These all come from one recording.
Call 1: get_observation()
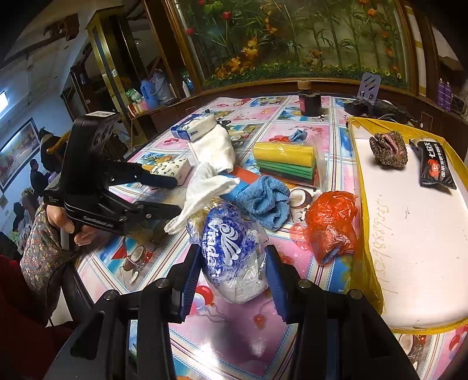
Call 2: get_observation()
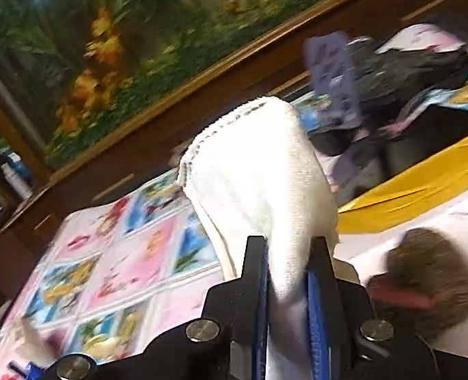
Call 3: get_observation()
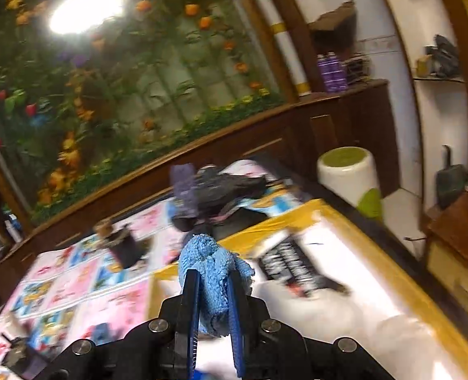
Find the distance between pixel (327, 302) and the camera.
Pixel (327, 302) lies at roughly 16.5 cm from the camera.

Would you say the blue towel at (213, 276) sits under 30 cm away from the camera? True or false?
true

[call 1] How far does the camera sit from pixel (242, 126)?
Pixel (242, 126) appears at a camera distance of 41.6 cm.

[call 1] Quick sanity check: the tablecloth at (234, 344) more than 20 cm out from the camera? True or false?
false

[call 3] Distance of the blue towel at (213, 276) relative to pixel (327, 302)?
The blue towel at (213, 276) lies at a distance from pixel (327, 302) of about 10.4 cm.

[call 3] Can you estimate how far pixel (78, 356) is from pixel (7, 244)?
The direct distance between pixel (7, 244) and pixel (78, 356) works out to 187.3 cm.

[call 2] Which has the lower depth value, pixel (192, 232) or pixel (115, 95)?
In the comparison between pixel (192, 232) and pixel (115, 95), the closer to the camera is pixel (192, 232).

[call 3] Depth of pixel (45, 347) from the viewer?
Seen from the camera, pixel (45, 347) lies at a depth of 26.0 cm.

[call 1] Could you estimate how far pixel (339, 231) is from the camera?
Relative to the camera, pixel (339, 231) sits at a depth of 11.9 cm.

